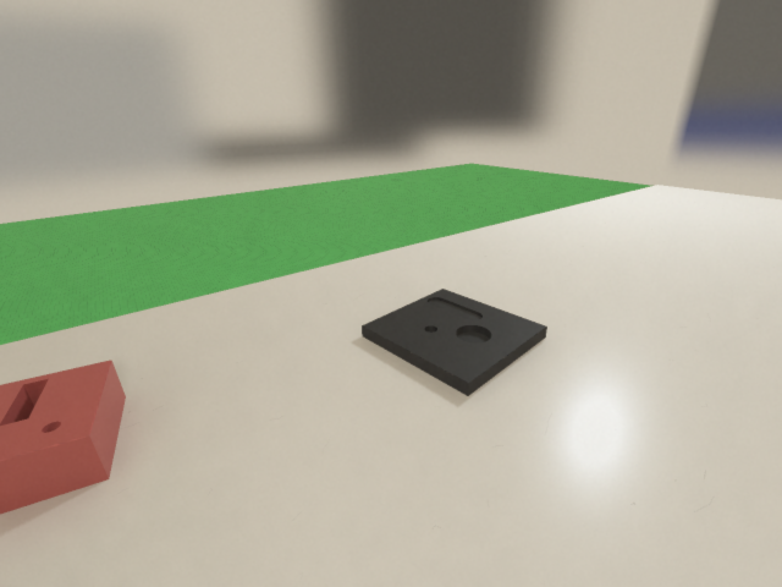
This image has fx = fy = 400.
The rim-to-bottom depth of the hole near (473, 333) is 0.7 centimetres.
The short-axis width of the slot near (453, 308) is 1.8 centimetres.
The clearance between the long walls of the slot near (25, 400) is 1.3 centimetres.
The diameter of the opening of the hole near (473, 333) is 2.9 centimetres.
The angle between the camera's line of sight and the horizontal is 25°.
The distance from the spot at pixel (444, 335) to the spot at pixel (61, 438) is 25.0 centimetres.
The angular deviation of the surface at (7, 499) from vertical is 0°.
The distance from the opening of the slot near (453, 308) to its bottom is 0.3 centimetres.
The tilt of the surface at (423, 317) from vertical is 90°.
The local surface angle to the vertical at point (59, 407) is 90°.
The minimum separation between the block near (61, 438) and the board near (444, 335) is 18.1 centimetres.
